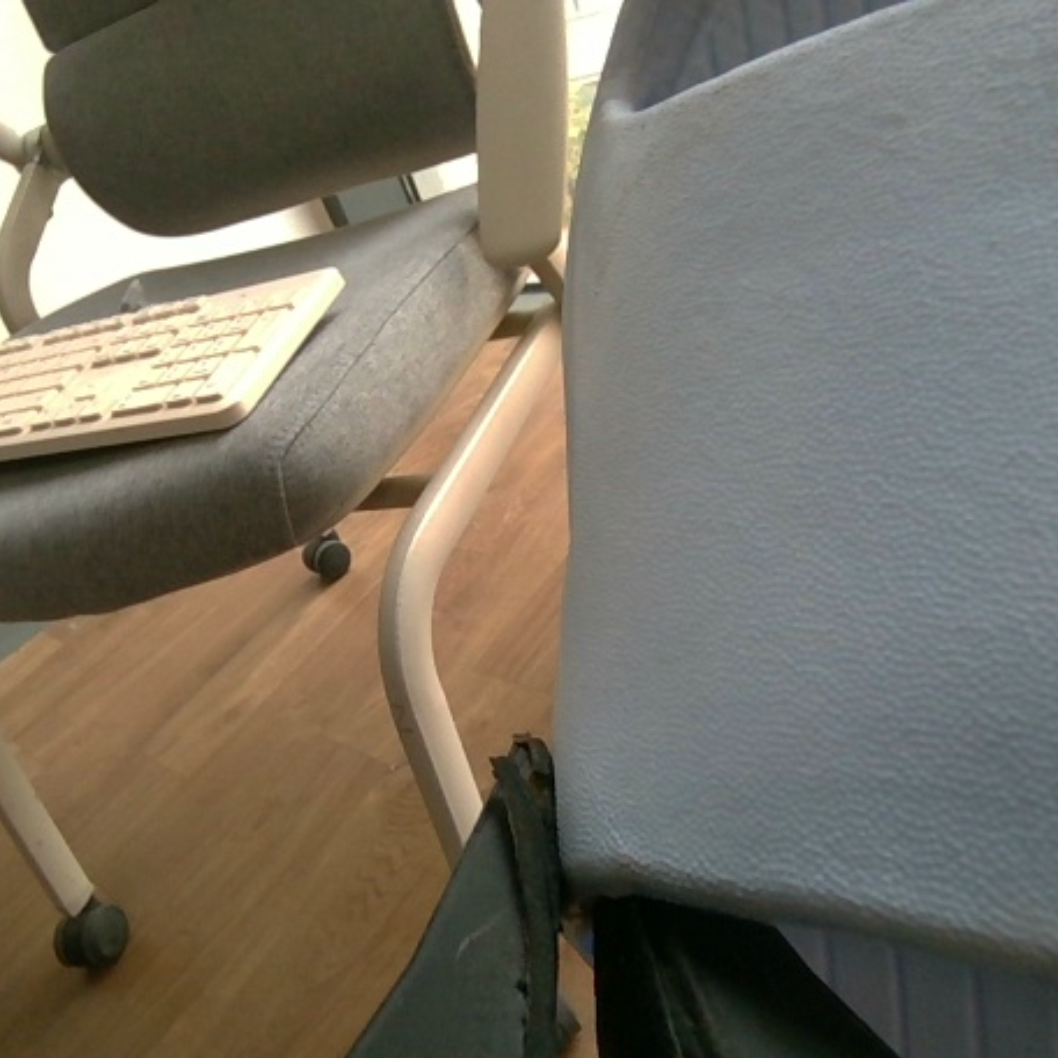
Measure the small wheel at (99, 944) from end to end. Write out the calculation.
True size ≈ 5.5 cm
Opposite edges: (72, 917), (115, 960)
Size in the image = sqrt((115 - 72)^2 + (960 - 917)^2) = 61 px
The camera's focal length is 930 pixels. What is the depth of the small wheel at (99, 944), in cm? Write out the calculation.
Distance = focal length * true size / size in the image = 930 * 5.5 / 61 = 83.9 cm
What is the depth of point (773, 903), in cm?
6.4
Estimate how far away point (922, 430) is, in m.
0.063
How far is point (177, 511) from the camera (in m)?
0.438
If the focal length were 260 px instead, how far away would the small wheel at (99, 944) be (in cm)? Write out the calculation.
Distance = focal length * true size / size in the image = 260 * 5.5 / 61 = 23.4 cm
